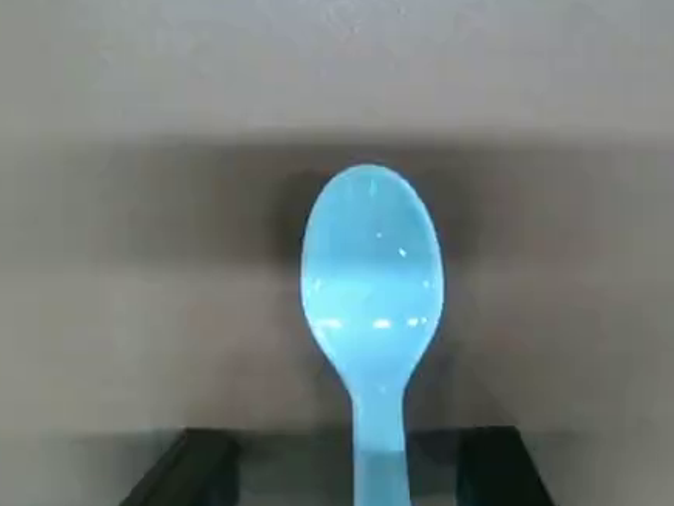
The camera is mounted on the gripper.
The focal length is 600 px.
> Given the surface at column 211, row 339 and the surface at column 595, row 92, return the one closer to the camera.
The surface at column 595, row 92.
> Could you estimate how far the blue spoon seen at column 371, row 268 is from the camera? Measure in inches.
5.1 inches.
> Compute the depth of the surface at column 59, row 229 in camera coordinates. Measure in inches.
5.7 inches.
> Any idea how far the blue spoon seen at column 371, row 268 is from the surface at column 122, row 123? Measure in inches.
2.5 inches.
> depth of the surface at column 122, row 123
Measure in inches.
5.3 inches.
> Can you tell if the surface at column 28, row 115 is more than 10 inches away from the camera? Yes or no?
No.
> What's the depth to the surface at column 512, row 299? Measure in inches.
5.6 inches.
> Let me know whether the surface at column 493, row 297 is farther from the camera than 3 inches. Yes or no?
Yes.
